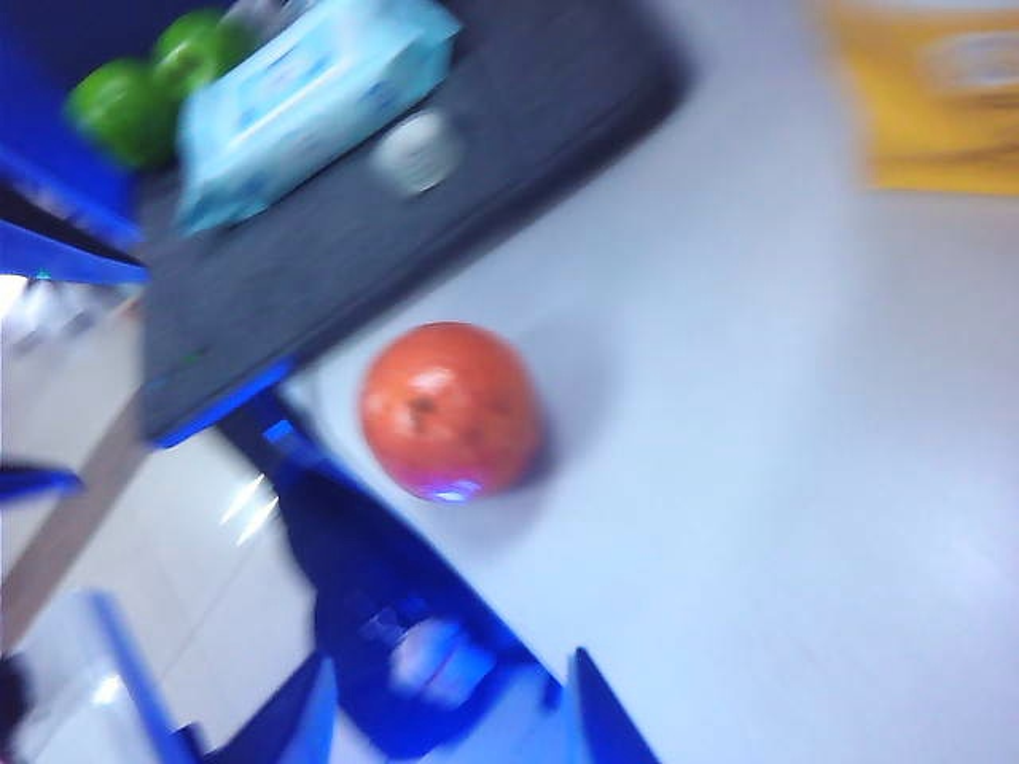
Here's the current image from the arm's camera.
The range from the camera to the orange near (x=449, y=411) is 282 mm.
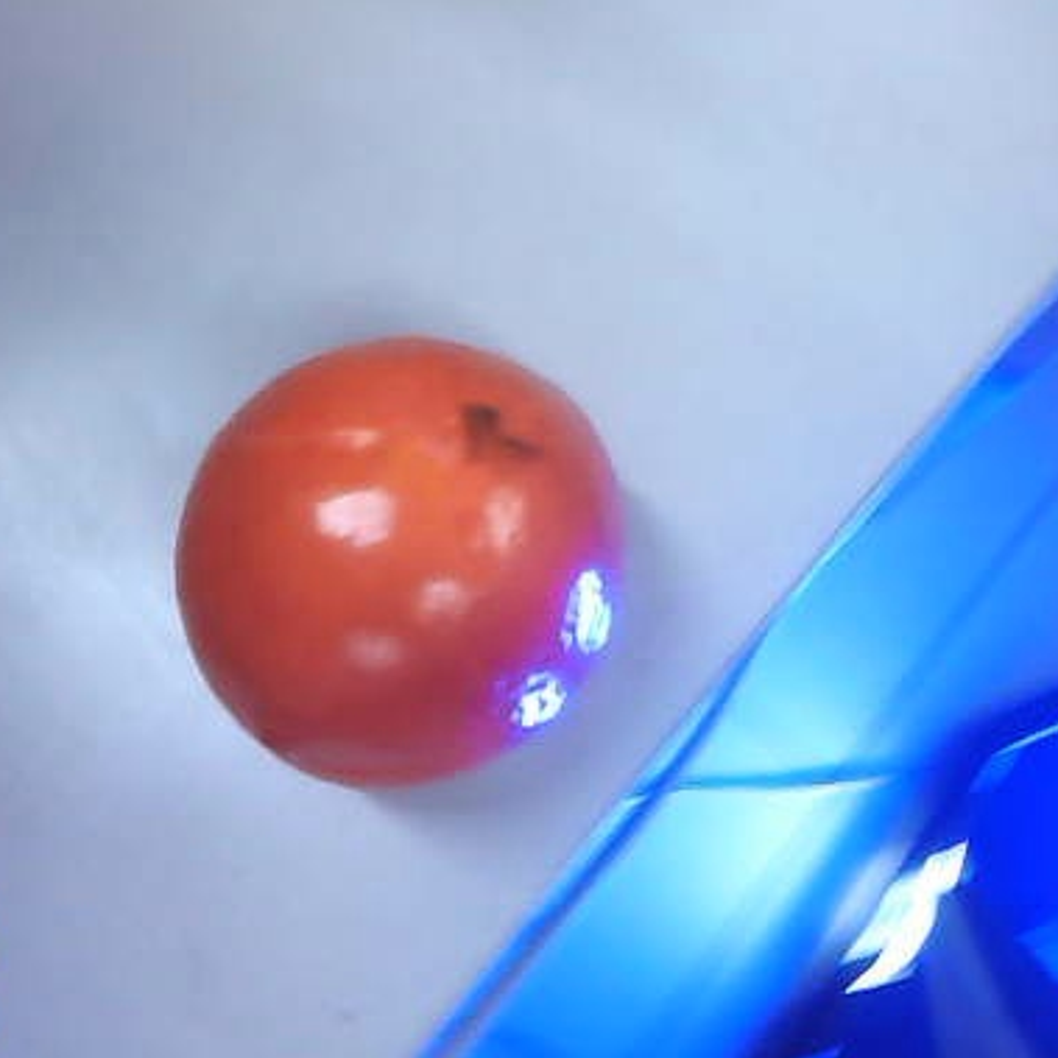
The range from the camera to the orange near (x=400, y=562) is 188 mm.
